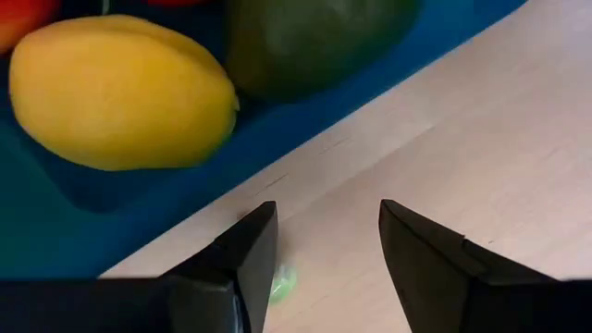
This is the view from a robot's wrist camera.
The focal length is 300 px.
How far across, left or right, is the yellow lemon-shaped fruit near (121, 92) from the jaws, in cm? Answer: My estimate is 6 cm left.
